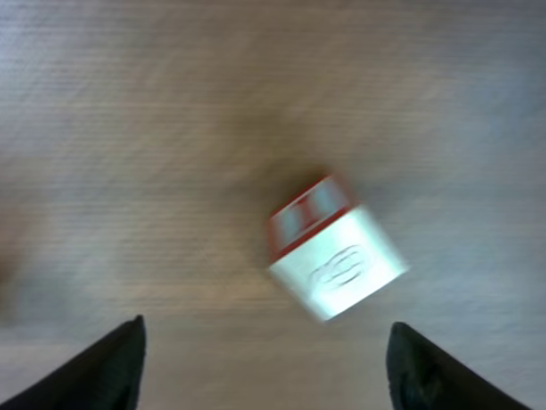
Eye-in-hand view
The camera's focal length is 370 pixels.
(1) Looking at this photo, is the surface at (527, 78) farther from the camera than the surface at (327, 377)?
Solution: No.
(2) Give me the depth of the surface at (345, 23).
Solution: Somewhere near 11.3 cm.
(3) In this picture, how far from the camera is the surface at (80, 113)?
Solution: The depth is 11.6 cm.
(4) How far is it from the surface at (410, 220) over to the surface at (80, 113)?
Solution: Looks like 12.4 cm.
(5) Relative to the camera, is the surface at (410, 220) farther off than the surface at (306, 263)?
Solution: Yes.
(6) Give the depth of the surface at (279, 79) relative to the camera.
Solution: The camera is 11.8 cm from the surface at (279, 79).
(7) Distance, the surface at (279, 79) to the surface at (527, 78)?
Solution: 8.5 cm
